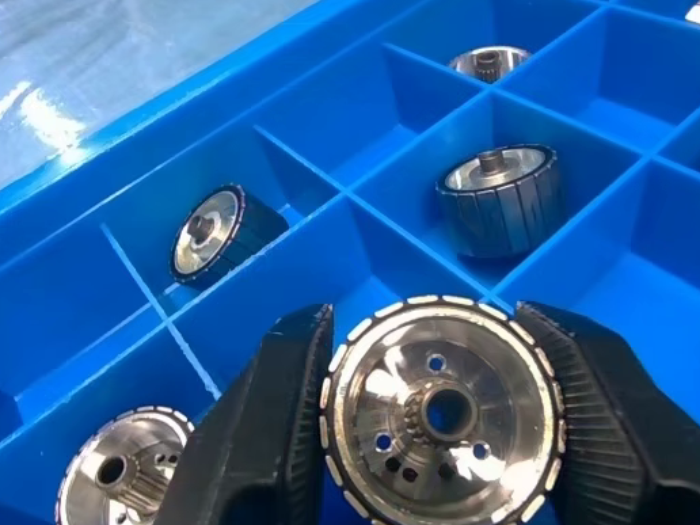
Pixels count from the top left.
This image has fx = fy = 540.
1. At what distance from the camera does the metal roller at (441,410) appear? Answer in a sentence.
The range from the camera to the metal roller at (441,410) is 7.9 cm.
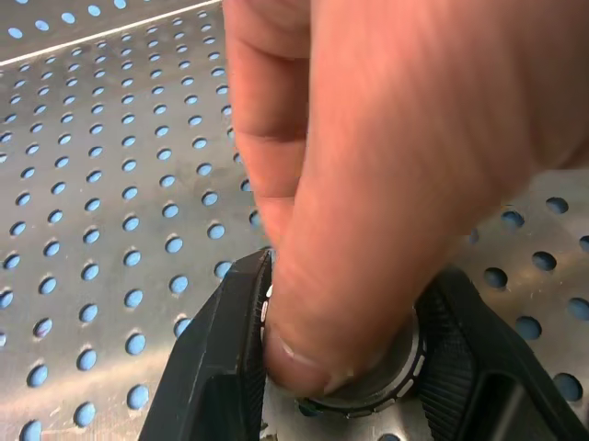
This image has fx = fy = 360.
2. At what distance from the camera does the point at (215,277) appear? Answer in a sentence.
The range from the camera to the point at (215,277) is 12.6 cm.
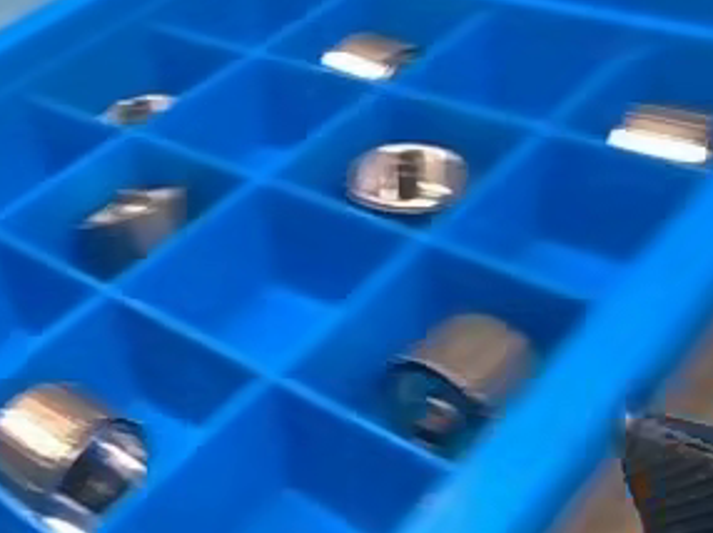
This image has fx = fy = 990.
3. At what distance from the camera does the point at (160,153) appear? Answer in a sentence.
The range from the camera to the point at (160,153) is 29.1 cm.
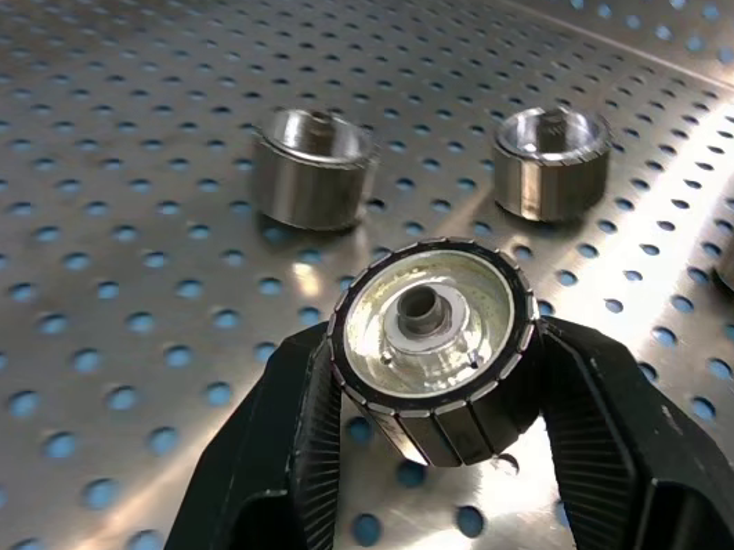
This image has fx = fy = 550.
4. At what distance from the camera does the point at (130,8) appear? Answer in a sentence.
The range from the camera to the point at (130,8) is 24.9 cm.
